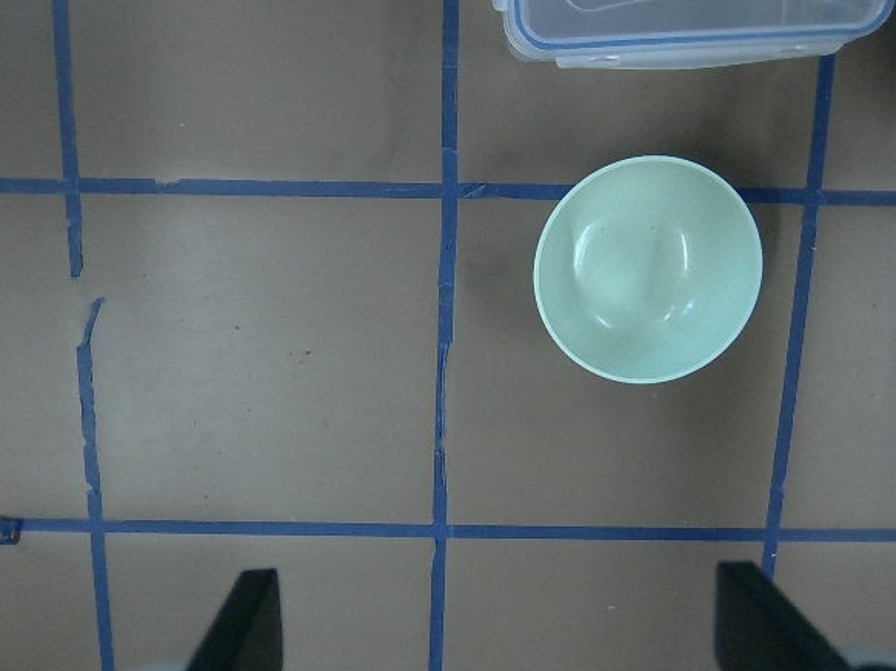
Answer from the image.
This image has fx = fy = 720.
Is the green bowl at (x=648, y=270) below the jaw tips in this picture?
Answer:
no
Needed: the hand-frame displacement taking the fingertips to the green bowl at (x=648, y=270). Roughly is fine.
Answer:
0.12 m right; 0.06 m up; 0.32 m forward
